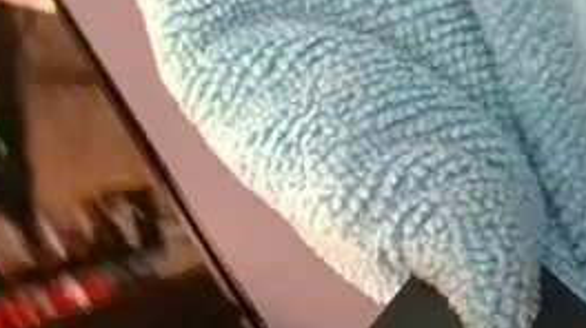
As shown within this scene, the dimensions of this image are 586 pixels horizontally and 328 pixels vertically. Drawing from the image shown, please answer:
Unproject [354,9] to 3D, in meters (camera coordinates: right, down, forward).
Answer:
(0.010, -0.024, 0.111)

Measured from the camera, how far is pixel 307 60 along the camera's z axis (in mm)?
110

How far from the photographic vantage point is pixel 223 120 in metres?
0.115

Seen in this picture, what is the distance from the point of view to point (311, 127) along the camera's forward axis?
106 millimetres

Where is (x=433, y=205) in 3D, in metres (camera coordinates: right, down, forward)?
(0.019, 0.005, 0.094)

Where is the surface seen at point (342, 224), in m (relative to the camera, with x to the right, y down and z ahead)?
(0.007, 0.009, 0.101)

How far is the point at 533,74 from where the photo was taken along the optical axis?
0.334 ft

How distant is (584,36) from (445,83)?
2.1cm

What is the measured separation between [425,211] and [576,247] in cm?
2.6

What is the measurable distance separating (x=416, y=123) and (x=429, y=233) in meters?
0.017

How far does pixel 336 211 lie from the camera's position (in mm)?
102

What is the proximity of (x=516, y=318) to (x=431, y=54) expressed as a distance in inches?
1.74

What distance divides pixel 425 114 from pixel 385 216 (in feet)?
0.054

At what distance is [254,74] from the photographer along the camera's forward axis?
0.113m

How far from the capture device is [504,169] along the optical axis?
0.097 m

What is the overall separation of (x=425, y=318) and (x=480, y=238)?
0.048 ft

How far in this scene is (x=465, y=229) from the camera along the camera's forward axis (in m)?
0.090

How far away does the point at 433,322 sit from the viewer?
8.0 cm
